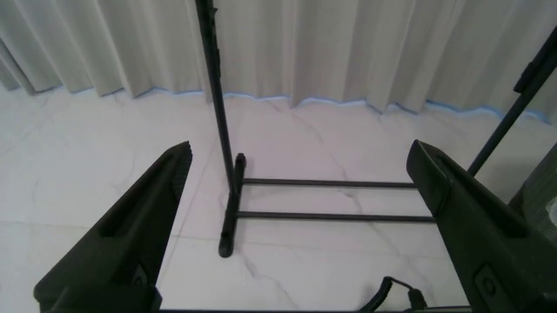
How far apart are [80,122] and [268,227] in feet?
3.314

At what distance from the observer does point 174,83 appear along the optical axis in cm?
139.9

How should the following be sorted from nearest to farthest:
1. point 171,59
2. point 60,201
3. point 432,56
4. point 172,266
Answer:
point 172,266, point 60,201, point 432,56, point 171,59

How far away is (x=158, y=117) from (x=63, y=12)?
564mm

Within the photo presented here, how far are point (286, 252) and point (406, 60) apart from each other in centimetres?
95.3

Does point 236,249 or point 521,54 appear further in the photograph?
point 521,54

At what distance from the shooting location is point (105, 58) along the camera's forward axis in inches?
51.72

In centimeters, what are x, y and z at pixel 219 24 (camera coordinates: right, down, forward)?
(-24.7, -56.3, 118.9)

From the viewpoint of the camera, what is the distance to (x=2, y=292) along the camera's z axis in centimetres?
72.3

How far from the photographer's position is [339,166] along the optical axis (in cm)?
107.7

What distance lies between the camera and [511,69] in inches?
47.78

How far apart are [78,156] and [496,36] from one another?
1727 millimetres

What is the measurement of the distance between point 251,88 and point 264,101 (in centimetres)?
8.8

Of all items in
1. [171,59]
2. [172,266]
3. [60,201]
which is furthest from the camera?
[171,59]

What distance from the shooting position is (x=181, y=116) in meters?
1.294

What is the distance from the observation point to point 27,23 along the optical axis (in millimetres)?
1206

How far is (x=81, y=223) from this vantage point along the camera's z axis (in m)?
0.875

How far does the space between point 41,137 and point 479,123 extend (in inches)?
76.60

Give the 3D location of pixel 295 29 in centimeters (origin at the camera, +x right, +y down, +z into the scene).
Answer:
(7.2, -52.1, 114.7)

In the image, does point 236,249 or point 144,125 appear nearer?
point 236,249

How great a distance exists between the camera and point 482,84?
1263 millimetres

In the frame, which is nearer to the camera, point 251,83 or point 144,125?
point 144,125

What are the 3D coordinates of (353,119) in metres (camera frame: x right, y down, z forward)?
(0.352, -0.174, 1.304)
